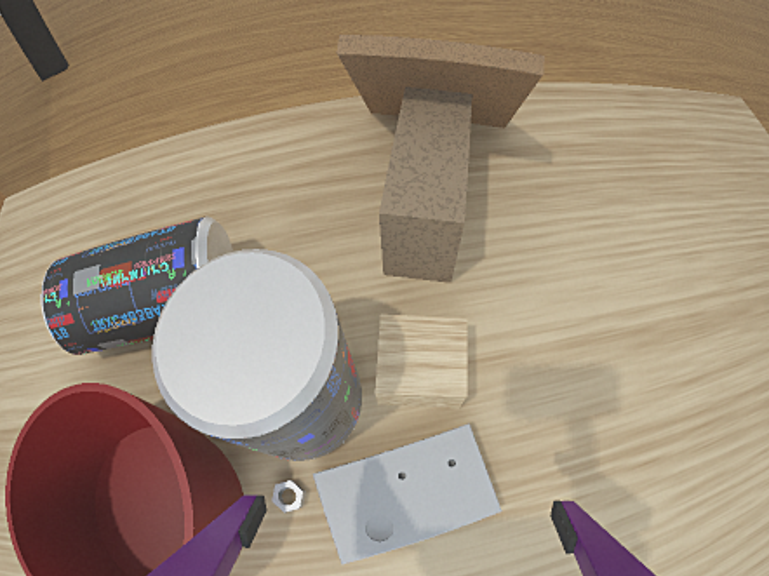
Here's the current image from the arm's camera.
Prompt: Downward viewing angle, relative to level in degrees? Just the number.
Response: 64

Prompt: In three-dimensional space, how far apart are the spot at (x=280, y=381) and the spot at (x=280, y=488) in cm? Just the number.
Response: 11

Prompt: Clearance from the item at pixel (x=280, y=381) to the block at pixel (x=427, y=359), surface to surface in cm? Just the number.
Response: 1

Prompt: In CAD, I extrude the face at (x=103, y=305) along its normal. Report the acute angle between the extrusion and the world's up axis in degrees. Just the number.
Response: 40

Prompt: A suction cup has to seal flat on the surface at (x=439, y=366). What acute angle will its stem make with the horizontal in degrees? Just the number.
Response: 90

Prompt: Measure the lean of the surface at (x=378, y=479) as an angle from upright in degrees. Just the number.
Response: 90

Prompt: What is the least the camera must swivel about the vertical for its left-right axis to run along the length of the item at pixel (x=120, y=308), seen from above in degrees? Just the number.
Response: 10

